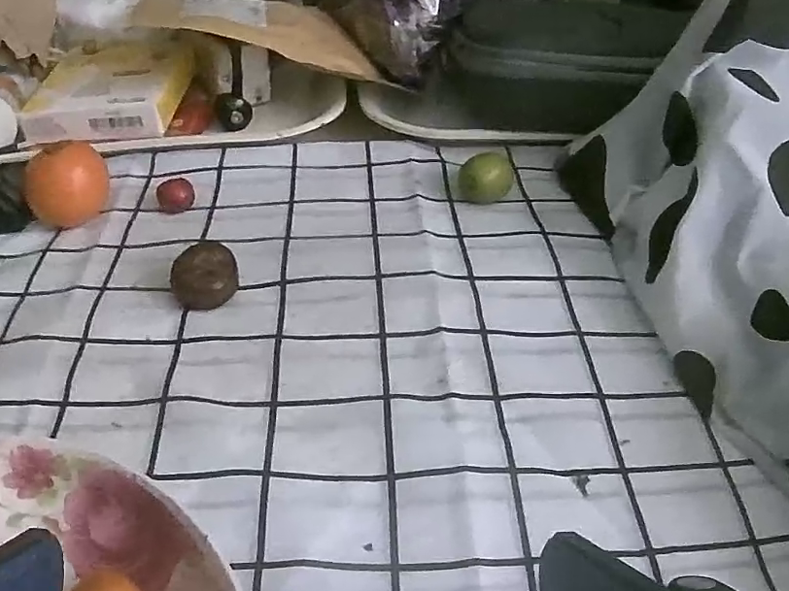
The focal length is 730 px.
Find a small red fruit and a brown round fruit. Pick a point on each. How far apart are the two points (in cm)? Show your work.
Small red fruit: at (175, 195), depth: about 40.6 cm
Brown round fruit: at (207, 270), depth: about 34.0 cm
Gap across the image: about 5.9 cm
Depth gap = 40.6 - 34.0 = 6.6 cm
Total distance = sqrt(gap across the image^2 + depth gap^2) = sqrt(5.9^2 + 6.6^2) = 8.9 cm
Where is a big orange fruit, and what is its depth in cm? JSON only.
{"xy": [67, 178], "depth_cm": 38.6}
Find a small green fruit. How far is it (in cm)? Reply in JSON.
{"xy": [488, 174], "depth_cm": 38.7}
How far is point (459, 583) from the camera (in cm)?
23.1
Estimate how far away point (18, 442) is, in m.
0.247
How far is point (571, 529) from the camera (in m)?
0.243
